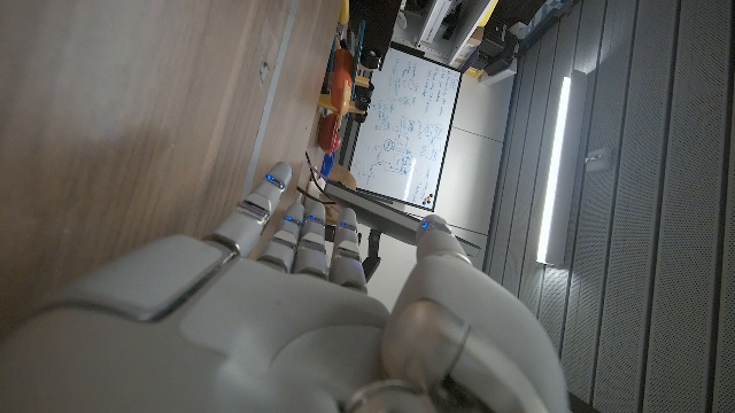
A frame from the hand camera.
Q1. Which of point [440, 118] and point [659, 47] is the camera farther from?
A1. point [440, 118]

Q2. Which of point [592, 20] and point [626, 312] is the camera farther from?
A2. point [592, 20]

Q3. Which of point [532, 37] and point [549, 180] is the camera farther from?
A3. point [532, 37]

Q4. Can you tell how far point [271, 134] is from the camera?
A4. 0.29 metres

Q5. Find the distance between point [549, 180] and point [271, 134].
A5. 1.92 metres

